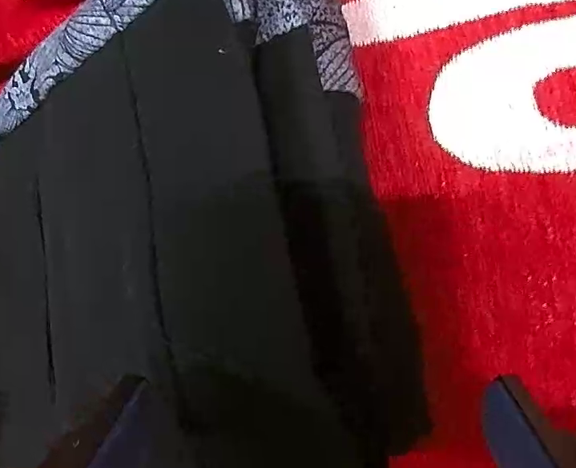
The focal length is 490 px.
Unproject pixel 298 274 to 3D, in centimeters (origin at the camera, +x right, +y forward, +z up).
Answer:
(0.3, 12.4, -1.0)

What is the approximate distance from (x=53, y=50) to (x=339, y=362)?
6.50 inches

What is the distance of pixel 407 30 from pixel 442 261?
0.296 ft

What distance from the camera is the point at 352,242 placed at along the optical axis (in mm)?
131

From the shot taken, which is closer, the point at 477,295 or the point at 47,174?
the point at 477,295

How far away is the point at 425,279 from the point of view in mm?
165

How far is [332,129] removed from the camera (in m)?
0.138

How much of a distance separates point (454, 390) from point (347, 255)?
0.066 meters

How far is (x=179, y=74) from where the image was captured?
0.140m

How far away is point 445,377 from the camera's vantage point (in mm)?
157

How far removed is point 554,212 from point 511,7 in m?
0.078

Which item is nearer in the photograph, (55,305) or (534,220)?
(534,220)

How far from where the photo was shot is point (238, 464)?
0.123m

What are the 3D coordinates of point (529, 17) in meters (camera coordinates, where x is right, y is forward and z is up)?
(0.086, 0.153, 0.080)

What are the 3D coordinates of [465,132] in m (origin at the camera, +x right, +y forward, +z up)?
(0.061, 0.163, 0.036)

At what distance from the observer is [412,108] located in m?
0.174

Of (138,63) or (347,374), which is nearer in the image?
(347,374)

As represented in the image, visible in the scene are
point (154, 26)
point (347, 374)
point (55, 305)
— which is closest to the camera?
point (347, 374)

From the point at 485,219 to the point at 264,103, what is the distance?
0.080 meters

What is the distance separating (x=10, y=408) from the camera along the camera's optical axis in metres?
0.197

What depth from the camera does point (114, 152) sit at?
0.155 metres

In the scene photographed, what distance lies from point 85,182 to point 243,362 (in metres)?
0.089

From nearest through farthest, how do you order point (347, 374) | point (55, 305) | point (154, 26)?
point (347, 374)
point (154, 26)
point (55, 305)
